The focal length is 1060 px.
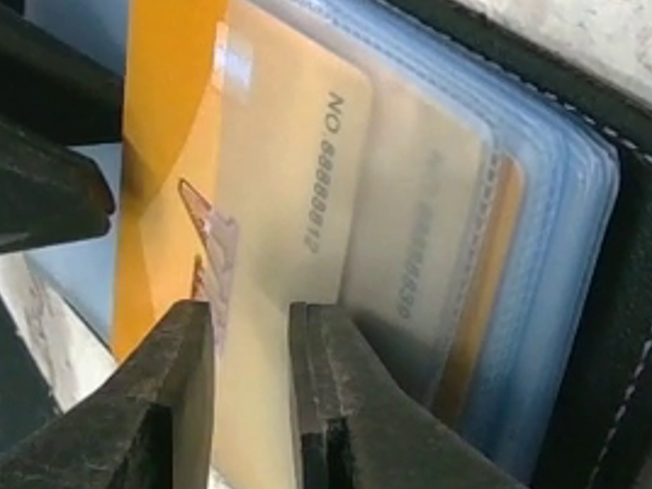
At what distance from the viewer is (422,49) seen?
0.126m

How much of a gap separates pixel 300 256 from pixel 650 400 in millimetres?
55

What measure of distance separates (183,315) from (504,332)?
1.60 inches

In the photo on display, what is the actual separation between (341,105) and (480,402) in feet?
0.135

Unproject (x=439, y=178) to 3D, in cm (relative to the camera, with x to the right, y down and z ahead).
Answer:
(1.3, -0.8, 12.6)

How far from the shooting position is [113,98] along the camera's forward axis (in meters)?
0.182

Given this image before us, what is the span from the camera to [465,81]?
12.0 cm

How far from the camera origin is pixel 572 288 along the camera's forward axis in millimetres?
114

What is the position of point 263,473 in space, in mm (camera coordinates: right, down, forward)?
(-10, 37, 175)

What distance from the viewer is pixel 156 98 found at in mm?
166

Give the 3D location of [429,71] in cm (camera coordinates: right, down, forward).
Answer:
(1.2, -2.1, 12.4)

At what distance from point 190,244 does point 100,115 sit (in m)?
0.032

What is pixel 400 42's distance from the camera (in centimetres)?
12.8

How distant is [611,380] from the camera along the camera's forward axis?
0.116 m

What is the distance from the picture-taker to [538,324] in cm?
11.9

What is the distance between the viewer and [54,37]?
182 mm

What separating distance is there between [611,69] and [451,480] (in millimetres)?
53

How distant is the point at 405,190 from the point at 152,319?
71 mm
